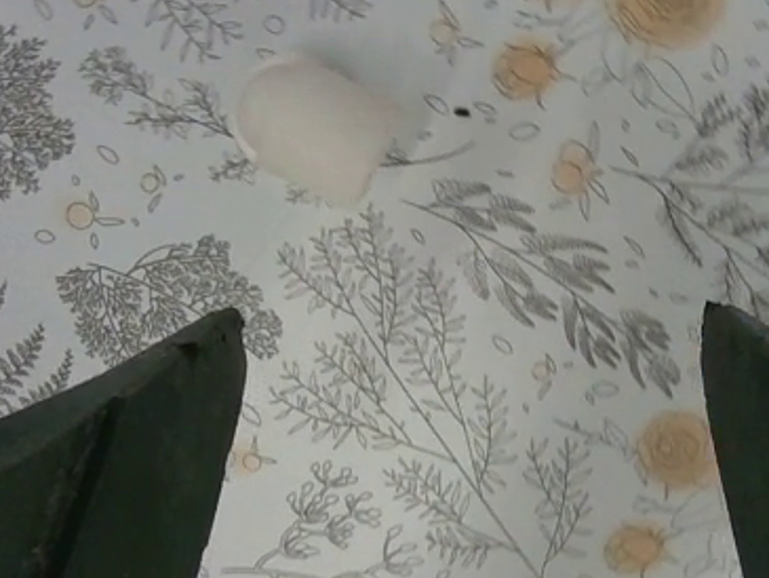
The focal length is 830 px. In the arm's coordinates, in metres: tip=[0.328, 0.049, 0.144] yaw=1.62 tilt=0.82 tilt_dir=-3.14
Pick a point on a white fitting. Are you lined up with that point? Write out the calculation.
White fitting: at (308, 127)
Going straight down, the gripper lands at: (455, 266)
Offset right in the picture ~ -0.040 m
Offset up in the picture ~ 0.042 m
Picture right, in the arm's axes = (cos(yaw), sin(yaw)) = (cos(1.62), sin(1.62)) = (-0.049, 0.999)
Picture up, in the arm's axes = (-sin(yaw), cos(yaw)) = (-0.999, -0.049)
Move = offset right * picture right + offset up * picture up = -0.040 * (-0.049, 0.999) + 0.042 * (-0.999, -0.049) = (-0.040, -0.042) m
Goal = tip + move = (0.328, 0.049) + (-0.040, -0.042) = (0.288, 0.007) m
Length of the move = sqrt((-0.040)**2 + (-0.042)**2) = 0.058 m
Lined up (within 0.02 m)? 0.058 >= 0.02, so no
